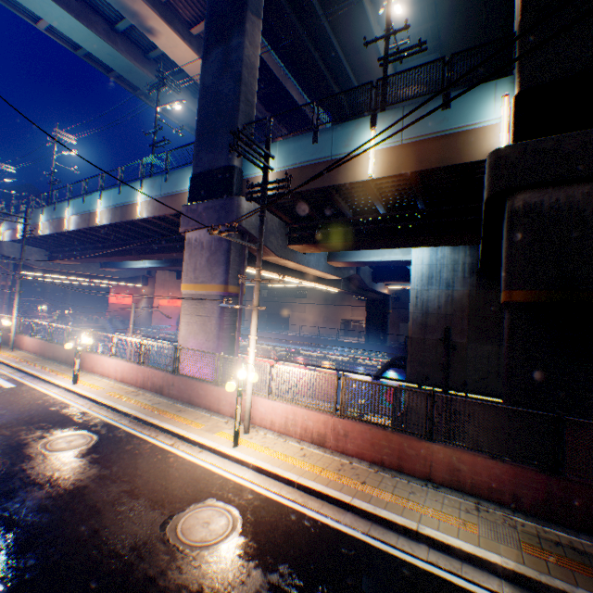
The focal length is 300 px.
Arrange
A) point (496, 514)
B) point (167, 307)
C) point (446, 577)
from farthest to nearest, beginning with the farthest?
point (167, 307) → point (496, 514) → point (446, 577)

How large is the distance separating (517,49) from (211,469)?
14799mm

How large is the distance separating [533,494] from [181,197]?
18.7 meters

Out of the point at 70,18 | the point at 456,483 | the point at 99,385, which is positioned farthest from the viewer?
the point at 70,18

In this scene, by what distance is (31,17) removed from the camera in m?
22.5

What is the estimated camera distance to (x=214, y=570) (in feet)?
15.9

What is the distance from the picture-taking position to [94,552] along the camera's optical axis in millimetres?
5035

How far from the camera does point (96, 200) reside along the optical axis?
72.1ft

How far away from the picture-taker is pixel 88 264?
37.0 metres

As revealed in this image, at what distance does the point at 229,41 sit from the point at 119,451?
1856cm

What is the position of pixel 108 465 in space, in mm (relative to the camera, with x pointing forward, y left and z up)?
(7684, 4862, -4382)

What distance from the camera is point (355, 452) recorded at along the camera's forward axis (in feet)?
27.9

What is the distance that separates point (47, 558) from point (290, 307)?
57081mm

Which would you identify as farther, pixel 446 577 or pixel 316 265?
pixel 316 265

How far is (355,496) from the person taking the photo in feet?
22.2

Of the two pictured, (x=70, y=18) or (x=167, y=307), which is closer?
(x=70, y=18)

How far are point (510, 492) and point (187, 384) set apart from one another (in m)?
10.9

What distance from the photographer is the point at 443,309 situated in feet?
57.9

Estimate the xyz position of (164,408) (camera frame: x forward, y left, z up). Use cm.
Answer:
(1152, 513, -434)

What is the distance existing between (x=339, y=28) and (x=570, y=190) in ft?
70.0

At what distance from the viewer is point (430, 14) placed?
2119 cm

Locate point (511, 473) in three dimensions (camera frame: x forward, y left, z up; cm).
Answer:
(667, -485, -399)

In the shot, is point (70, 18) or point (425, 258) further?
point (70, 18)
